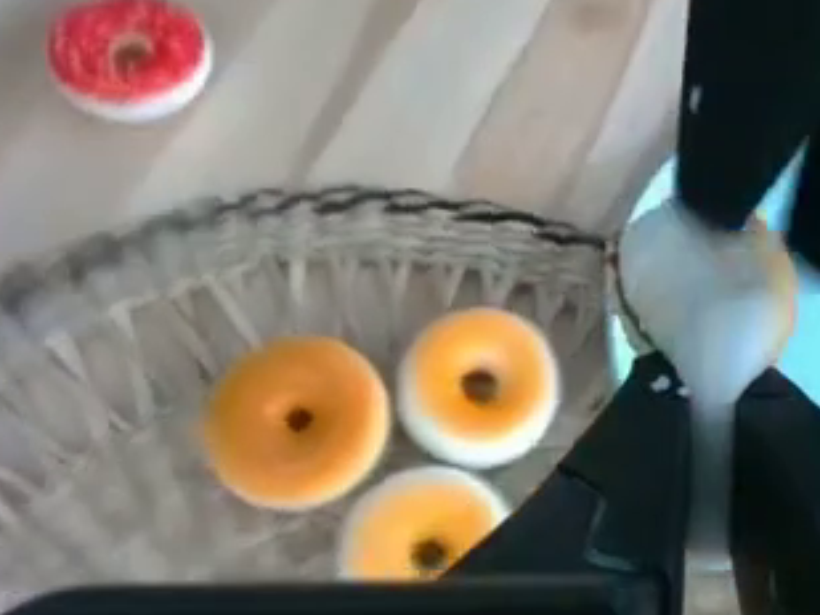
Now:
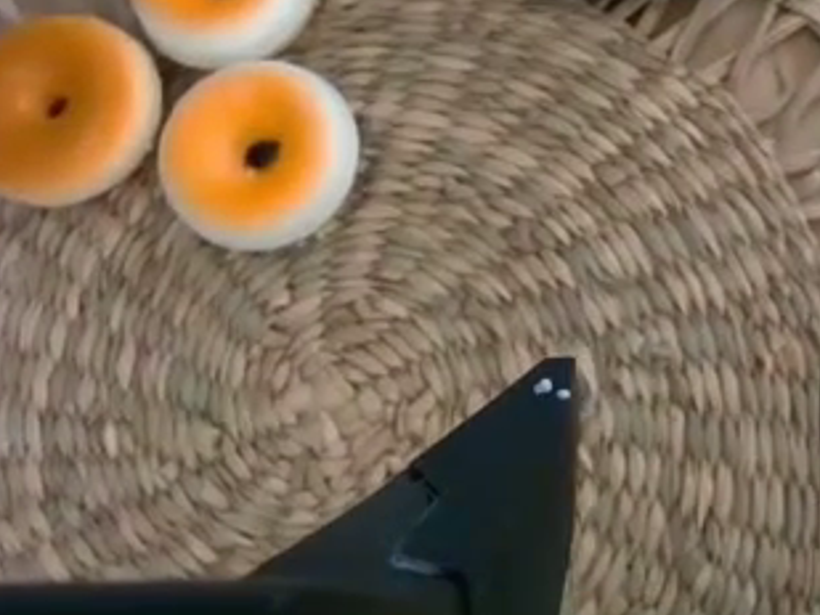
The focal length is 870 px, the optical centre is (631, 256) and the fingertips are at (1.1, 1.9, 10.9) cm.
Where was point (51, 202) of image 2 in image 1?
[251, 499]
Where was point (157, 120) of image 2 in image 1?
[366, 470]
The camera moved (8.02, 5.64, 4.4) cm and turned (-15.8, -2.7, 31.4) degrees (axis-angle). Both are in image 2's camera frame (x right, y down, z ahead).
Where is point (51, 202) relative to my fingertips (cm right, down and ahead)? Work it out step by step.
In image 1: (251, 499)
Lens distortion: small
With the camera's turn undone = (251, 499) rotated by (15.8, 2.7, -31.4) degrees = (425, 400)
Disparity in x = 425 − 51 = 374 px
Pixels from centre = 425 − 631 = -206 px
Depth = (focal length × move right − pixels from centre × move ahead) / disparity = (870 × 8.02 − (-206) × 4.4) / 374 = (6977.4 − (-906.4)) / 374 = 7883.8 / 374 = 21.1 cm
Right of the camera = (x − centre x) × depth / focal length = (51 − 631) × 21.1 / 870 = -14.1 cm
Down from the camera = (y − centre y) × depth / focal length = (202 − 256) × 21.1 / 870 = -1.3 cm
From the fingertips = (right, down, depth) − fingertips = (-14.1, -1.3, 21.1) − (1.1, 1.9, 10.9) = (-15.2, -3.2, 10.2) cm
Between the fingers? no
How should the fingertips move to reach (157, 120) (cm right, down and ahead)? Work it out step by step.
In image 1: (366, 470)
Lens distortion: small
With the camera's turn undone = (366, 470) rotated by (15.8, 2.7, -31.4) degrees = (499, 326)
Disparity in x = 499 − 157 = 342 px
Pixels from centre = 499 − 631 = -132 px
Depth = (focal length × move right − pixels from centre × move ahead) / disparity = (870 × 8.02 − (-132) × 4.4) / 342 = (6977.4 − (-580.8)) / 342 = 7558.2 / 342 = 22.1 cm
Right of the camera = (x − centre x) × depth / focal length = (157 − 631) × 22.1 / 870 = -12.0 cm
Down from the camera = (y − centre y) × depth / focal length = (120 − 256) × 22.1 / 870 = -3.5 cm
From the fingertips = (right, down, depth) − fingertips = (-12.0, -3.5, 22.1) − (1.1, 1.9, 10.9) = (-13.1, -5.4, 11.2) cm
Between the fingers? no
